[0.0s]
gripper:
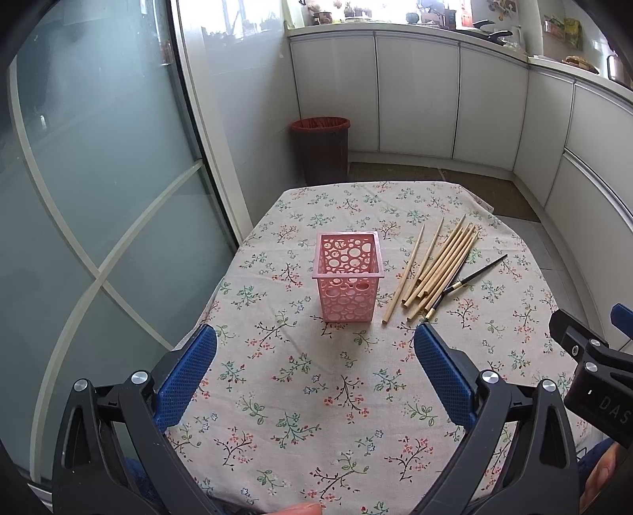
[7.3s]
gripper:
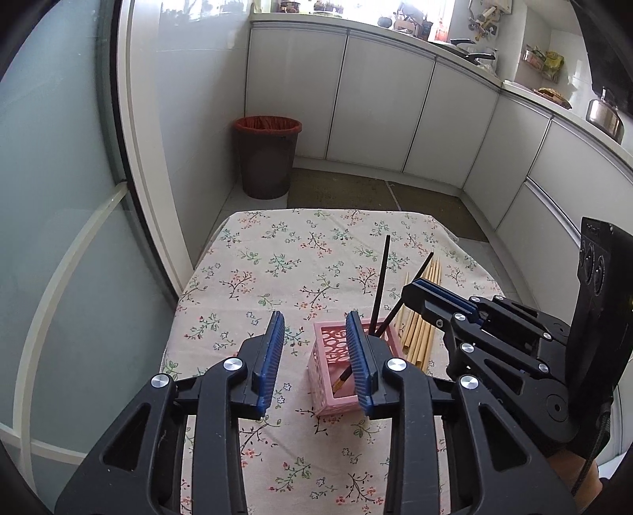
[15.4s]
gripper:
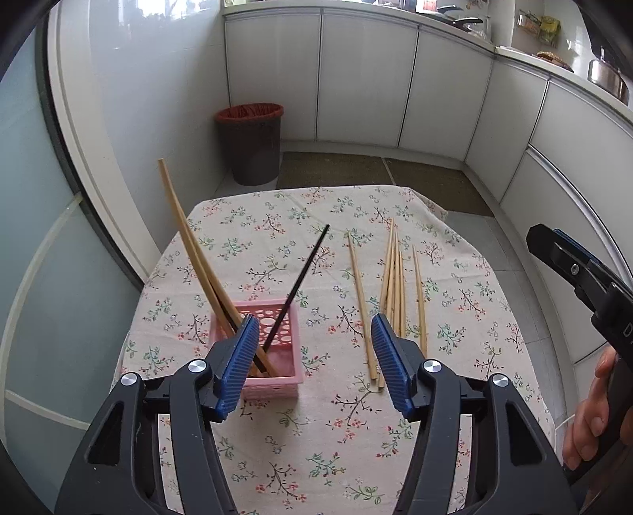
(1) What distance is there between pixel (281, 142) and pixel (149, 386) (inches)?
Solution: 46.4 inches
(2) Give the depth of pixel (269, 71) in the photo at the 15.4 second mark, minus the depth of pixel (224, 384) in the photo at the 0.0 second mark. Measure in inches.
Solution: 20.2 inches
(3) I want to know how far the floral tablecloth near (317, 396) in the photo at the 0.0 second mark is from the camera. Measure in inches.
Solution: 10.3 inches
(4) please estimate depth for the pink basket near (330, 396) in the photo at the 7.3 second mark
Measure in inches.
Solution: 6.7 inches
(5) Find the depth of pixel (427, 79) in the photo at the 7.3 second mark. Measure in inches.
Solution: 30.7 inches
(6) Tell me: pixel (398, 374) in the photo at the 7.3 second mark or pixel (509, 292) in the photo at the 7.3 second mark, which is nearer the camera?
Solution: Pixel (398, 374) in the photo at the 7.3 second mark
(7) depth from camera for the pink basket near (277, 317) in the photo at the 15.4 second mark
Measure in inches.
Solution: 8.4 inches
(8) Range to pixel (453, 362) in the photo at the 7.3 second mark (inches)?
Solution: 4.0 inches
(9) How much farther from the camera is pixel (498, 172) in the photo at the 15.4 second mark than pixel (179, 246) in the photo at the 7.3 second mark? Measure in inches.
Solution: 18.6 inches
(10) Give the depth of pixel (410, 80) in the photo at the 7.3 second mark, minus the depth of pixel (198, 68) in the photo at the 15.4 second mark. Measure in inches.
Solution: 9.4 inches
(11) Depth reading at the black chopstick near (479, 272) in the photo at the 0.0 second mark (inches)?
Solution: 13.9 inches
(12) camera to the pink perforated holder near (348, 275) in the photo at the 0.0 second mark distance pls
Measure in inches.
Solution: 10.2 inches
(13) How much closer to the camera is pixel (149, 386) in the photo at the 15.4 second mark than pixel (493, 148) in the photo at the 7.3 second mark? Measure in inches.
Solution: 32.5 inches
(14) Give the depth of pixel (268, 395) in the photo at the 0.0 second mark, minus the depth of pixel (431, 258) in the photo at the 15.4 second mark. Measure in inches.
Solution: -4.8 inches
